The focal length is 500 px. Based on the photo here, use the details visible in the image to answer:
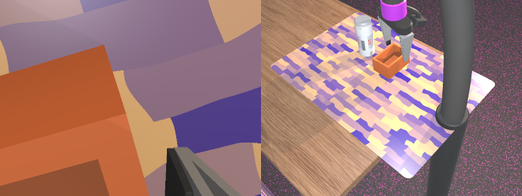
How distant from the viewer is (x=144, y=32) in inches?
5.11

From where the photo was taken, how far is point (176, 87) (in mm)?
136

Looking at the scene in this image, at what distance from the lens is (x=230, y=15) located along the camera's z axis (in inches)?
5.16

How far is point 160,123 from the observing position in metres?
0.139

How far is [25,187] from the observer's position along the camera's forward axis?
0.450ft

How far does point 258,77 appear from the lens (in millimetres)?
138

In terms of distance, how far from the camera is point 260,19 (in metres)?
0.133

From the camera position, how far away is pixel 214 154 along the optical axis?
0.473ft
